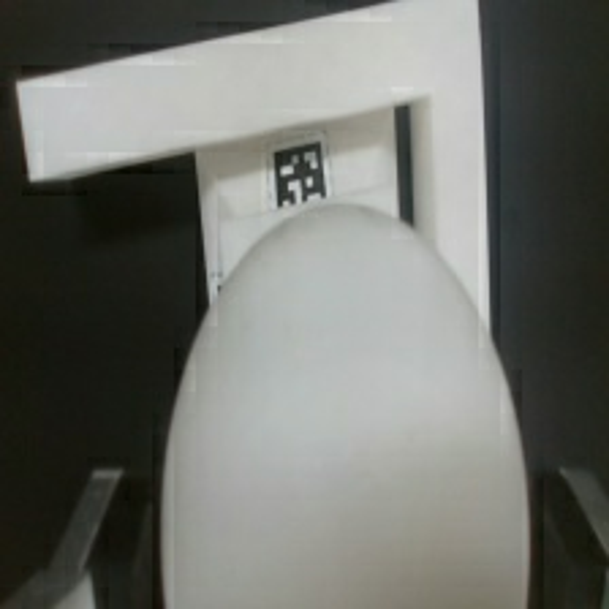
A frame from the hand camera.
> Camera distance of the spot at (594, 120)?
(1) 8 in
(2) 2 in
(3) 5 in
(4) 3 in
1
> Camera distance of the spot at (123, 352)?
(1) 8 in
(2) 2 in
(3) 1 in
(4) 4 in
1
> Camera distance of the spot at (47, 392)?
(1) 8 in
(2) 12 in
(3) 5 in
1
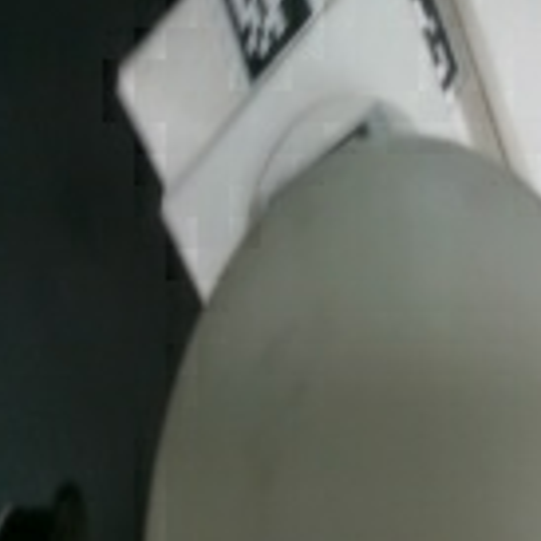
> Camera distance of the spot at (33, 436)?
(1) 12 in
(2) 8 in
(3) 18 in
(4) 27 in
2
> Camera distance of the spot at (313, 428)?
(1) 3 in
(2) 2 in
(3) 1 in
1
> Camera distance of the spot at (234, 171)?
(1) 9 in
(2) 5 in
2
